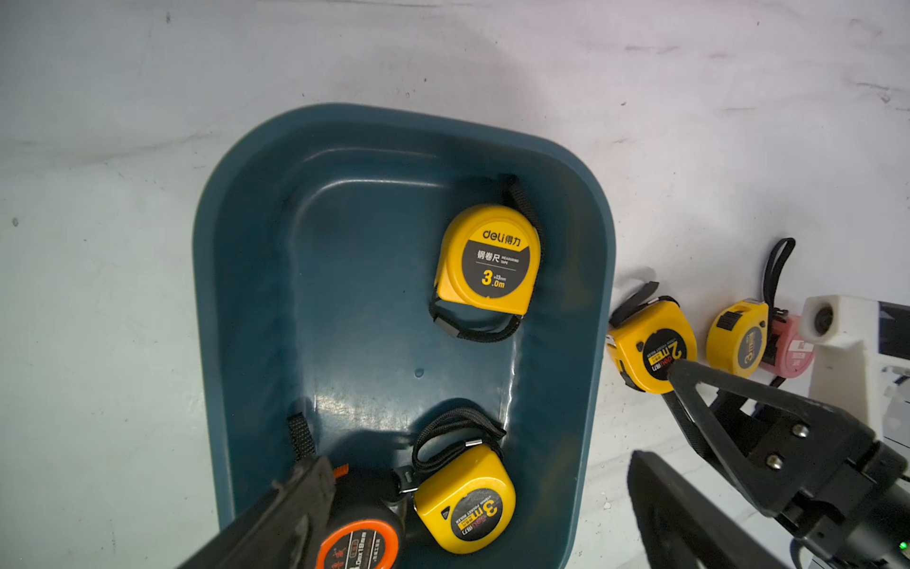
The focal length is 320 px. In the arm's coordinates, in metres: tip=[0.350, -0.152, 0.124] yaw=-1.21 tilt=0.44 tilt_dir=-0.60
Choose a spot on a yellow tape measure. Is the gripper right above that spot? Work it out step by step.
Yellow tape measure: at (487, 261)
Spot straight below the gripper: (403, 337)
Offset right in the picture ≈ 0.041 m
Offset up in the picture ≈ 0.044 m
Picture right, in the arm's axes = (cos(yaw), sin(yaw)) = (cos(-1.21), sin(-1.21)) = (0.353, -0.936)
Picture up, in the arm's axes = (-sin(yaw), cos(yaw)) = (0.936, 0.353)
Move = offset right × picture right + offset up × picture up = 0.041 × (0.353, -0.936) + 0.044 × (0.936, 0.353) = (0.056, -0.023) m
Goal = tip + move = (0.350, -0.152) + (0.056, -0.023) = (0.406, -0.175) m
Distance to move = √(0.056² + (-0.023)²) = 0.061 m
Lined up (within 0.02 m)? 0.061 ≥ 0.02, so no
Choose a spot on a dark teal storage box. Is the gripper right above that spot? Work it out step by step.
Dark teal storage box: at (236, 295)
Spot straight below the gripper: (403, 337)
Offset right in the picture ≈ -0.067 m
Offset up in the picture ≈ 0.041 m
Picture right, in the arm's axes = (cos(yaw), sin(yaw)) = (cos(-1.21), sin(-1.21)) = (0.353, -0.936)
Picture up, in the arm's axes = (-sin(yaw), cos(yaw)) = (0.936, 0.353)
Move = offset right × picture right + offset up × picture up = -0.067 × (0.353, -0.936) + 0.041 × (0.936, 0.353) = (0.015, 0.077) m
Goal = tip + move = (0.350, -0.152) + (0.015, 0.077) = (0.365, -0.075) m
Distance to move = √(0.015² + 0.077²) = 0.078 m
Lined up (within 0.02 m)? 0.078 ≥ 0.02, so no
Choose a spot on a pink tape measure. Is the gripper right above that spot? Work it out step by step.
Pink tape measure: at (788, 350)
Spot straight below the gripper: (403, 337)
Offset right in the picture ≈ 0.356 m
Offset up in the picture ≈ -0.052 m
Picture right, in the arm's axes = (cos(yaw), sin(yaw)) = (cos(-1.21), sin(-1.21)) = (0.353, -0.936)
Picture up, in the arm's axes = (-sin(yaw), cos(yaw)) = (0.936, 0.353)
Move = offset right × picture right + offset up × picture up = 0.356 × (0.353, -0.936) + (-0.052) × (0.936, 0.353) = (0.077, -0.352) m
Goal = tip + move = (0.350, -0.152) + (0.077, -0.352) = (0.427, -0.504) m
Distance to move = √(0.077² + (-0.352)²) = 0.360 m
Lined up (within 0.02 m)? 0.360 ≥ 0.02, so no
